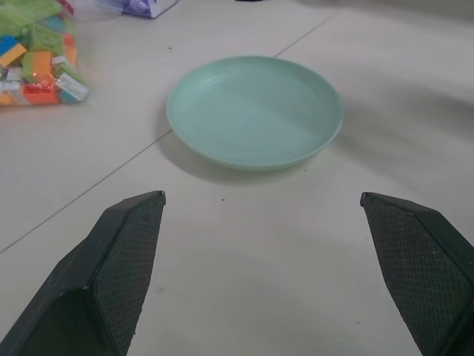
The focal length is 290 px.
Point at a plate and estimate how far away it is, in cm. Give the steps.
Pixel: (255, 112)
Opposite edges: (166, 113), (343, 113)
Span in pixels = 343 - 166 = 177 px
Physical span ~ 18.6 cm
Distance = focal length * physical span / span in pixels = 290 * 18.6 / 177 = 30.5 cm
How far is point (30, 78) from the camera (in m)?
0.338
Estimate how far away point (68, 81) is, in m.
0.351
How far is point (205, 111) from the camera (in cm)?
33.5
